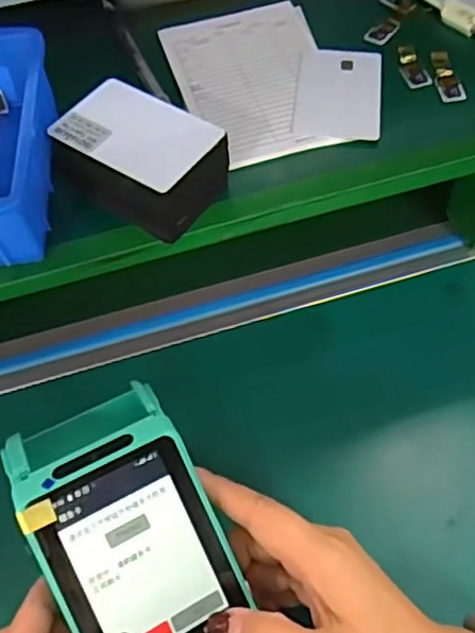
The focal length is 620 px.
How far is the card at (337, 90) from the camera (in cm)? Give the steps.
Opposite edges: (339, 50), (339, 140)
True size ≈ 5.9 cm
Size in the image = 140 - 50 = 90 px
Distance = focal length × true size / size in the image = 620 × 5.9 / 90 = 40.6 cm
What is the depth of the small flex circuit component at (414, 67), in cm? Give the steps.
Opposite edges: (399, 46), (423, 87)
True size ≈ 3.3 cm
Size in the image = √((423 - 399)² + (87 - 46)²) = 48 px
Distance = focal length × true size / size in the image = 620 × 3.3 / 48 = 42.6 cm
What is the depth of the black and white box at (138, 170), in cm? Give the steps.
Opposite edges: (67, 111), (219, 199)
True size ≈ 10.0 cm
Size in the image = √((219 - 67)² + (199 - 111)²) = 176 px
Distance = focal length × true size / size in the image = 620 × 10.0 / 176 = 35.2 cm
